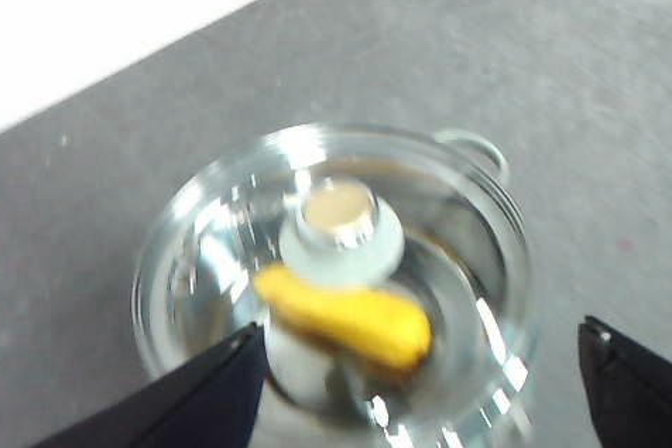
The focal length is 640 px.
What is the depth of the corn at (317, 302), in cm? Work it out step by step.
True size ≈ 12.8 cm
Opposite edges: (256, 278), (428, 347)
Size in pixels = √((428 − 256)² + (347 − 278)²) = 185 px
Depth = focal length × true size / size in pixels = 640 × 12.8 / 185 = 44.3 cm
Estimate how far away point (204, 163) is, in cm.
61.7
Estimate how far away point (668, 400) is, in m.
0.095
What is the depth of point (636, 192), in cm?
60.6
